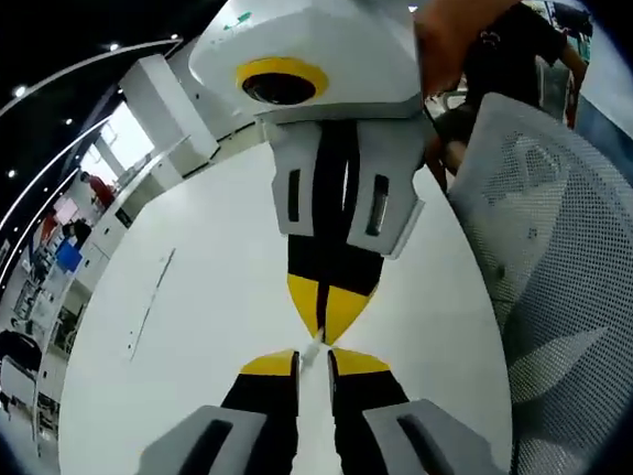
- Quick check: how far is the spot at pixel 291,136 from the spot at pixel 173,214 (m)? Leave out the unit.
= 0.723
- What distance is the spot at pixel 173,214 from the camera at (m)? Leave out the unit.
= 0.663
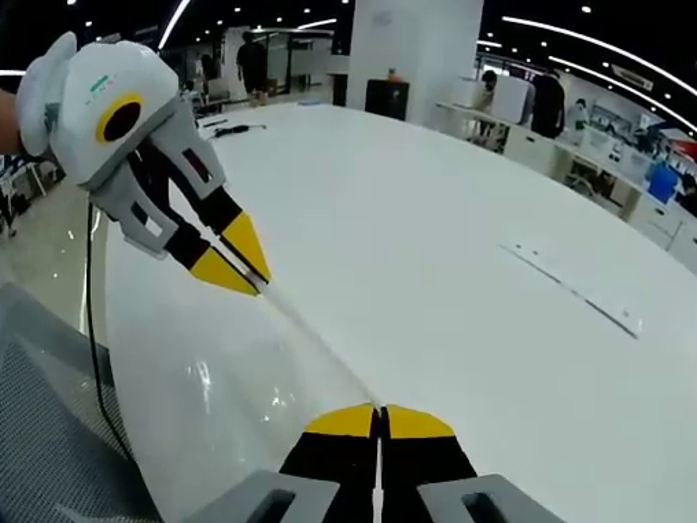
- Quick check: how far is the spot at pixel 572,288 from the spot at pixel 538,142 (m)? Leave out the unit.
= 1.912
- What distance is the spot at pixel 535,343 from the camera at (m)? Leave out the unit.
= 0.280
